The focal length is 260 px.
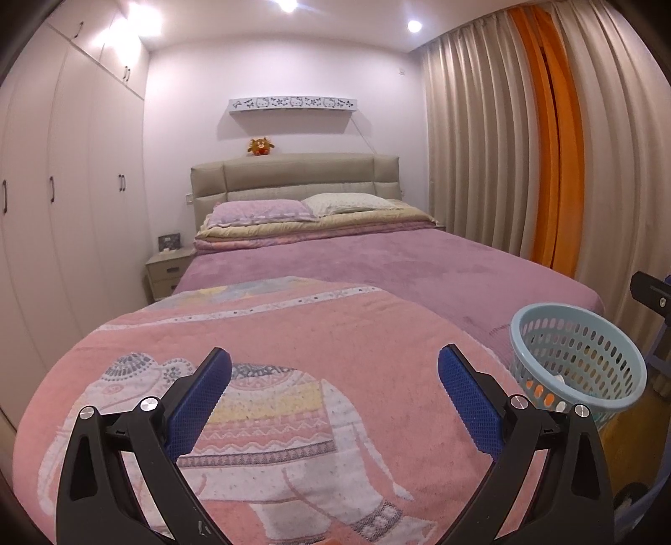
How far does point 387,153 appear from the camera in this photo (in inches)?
93.56

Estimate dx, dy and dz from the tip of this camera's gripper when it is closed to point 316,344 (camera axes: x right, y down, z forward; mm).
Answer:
(-21, 37, 141)

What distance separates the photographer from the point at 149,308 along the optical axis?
13.84 inches

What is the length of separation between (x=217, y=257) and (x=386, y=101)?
2248 millimetres

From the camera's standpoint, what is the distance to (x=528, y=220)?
57.94 inches

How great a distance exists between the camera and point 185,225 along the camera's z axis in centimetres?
197.6

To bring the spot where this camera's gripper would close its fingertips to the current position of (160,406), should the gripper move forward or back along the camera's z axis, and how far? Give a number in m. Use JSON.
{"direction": "back", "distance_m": 0.072}

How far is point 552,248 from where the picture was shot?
133.0 cm

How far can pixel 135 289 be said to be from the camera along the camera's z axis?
150.1 cm

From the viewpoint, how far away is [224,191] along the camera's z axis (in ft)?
6.091

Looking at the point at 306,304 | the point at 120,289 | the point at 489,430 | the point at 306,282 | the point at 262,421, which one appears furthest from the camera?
the point at 120,289

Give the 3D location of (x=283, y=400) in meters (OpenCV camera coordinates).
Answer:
(-0.046, 0.105, 0.201)

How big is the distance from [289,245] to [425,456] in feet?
4.612

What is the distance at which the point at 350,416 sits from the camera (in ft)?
0.604

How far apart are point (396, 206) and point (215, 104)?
5.958 ft

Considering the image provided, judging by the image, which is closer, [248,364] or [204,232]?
[248,364]

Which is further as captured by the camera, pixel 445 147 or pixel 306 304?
pixel 445 147

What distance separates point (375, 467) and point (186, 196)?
7.752 ft

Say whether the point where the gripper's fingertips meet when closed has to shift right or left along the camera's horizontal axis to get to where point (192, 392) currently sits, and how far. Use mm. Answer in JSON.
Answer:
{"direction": "left", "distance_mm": 48}

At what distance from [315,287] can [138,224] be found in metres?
2.049

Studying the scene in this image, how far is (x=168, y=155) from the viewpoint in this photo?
1727mm

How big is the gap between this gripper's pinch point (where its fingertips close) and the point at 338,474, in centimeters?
9.7

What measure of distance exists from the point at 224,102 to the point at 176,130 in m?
0.489

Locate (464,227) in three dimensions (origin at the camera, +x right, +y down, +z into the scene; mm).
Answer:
(1194, -469, 2185)

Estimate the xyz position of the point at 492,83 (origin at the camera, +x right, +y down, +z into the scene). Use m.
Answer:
(1.293, -1.607, 1.385)

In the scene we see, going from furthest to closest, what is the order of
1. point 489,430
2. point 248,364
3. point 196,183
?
point 196,183 → point 248,364 → point 489,430

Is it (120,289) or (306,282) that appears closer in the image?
(306,282)
